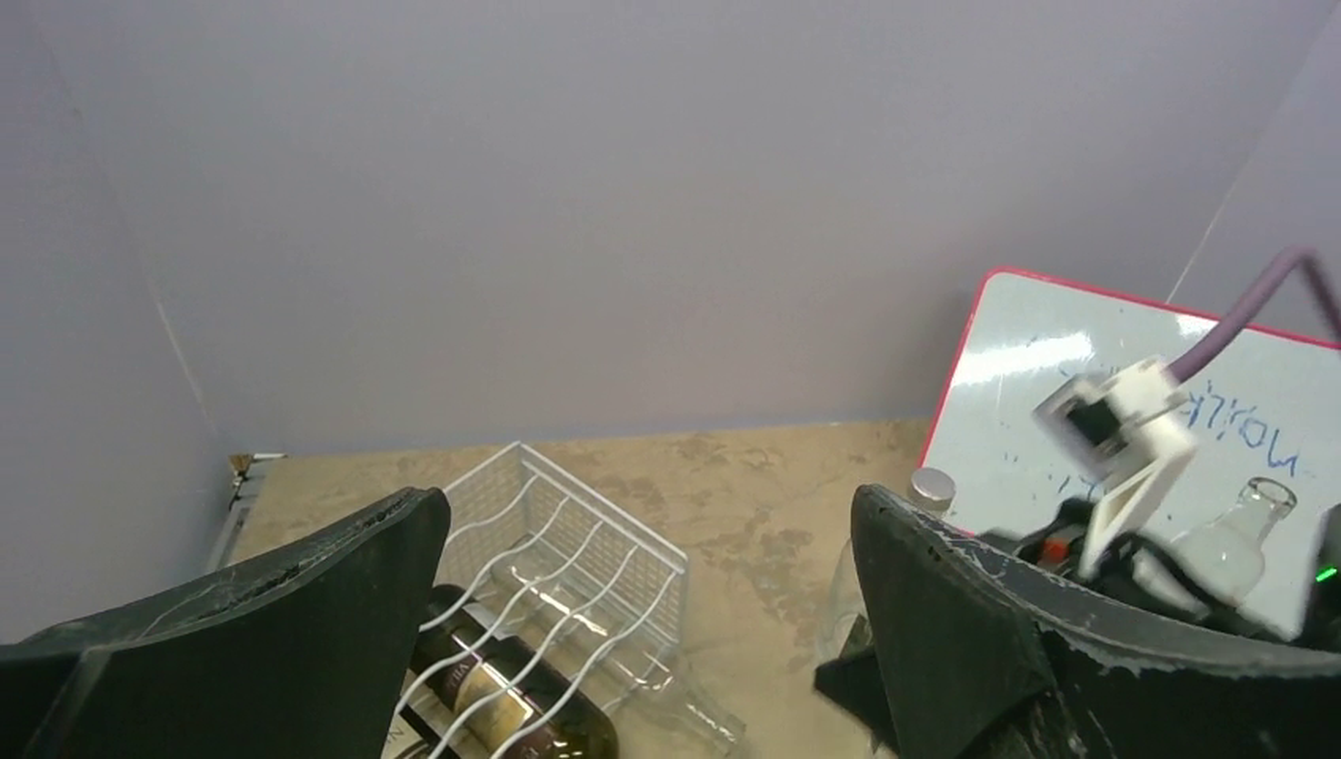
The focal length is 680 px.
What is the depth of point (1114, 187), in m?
0.782
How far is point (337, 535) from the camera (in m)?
0.108
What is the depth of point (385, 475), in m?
0.783
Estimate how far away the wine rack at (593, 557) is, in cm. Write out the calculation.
Real span ~ 24.5 cm
Opposite edges: (476, 468), (653, 674)
Span in the image = sqrt((653 - 476)**2 + (674 - 468)**2) = 272 px
Distance = focal length * real span / span in the image = 680 * 24.5 / 272 = 61.2 cm
